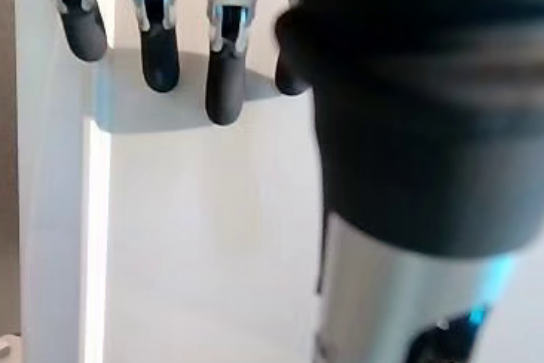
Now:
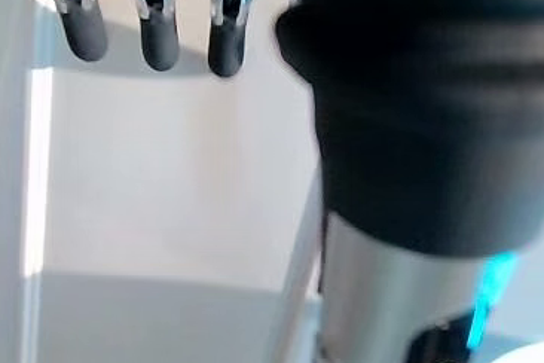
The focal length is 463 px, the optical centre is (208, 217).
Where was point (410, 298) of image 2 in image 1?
on the gripper
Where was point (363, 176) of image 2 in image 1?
on the gripper
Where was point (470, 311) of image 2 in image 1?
on the gripper
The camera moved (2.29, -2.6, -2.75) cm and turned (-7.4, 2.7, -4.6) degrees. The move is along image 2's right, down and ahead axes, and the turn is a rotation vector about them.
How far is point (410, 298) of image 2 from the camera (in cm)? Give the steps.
Same point in image 1: it moves with the camera, so can't triangulate
Estimated depth ≈ 6.7 cm
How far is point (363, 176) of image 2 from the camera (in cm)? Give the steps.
Same point in image 1: it moves with the camera, so can't triangulate
Estimated depth ≈ 6.3 cm
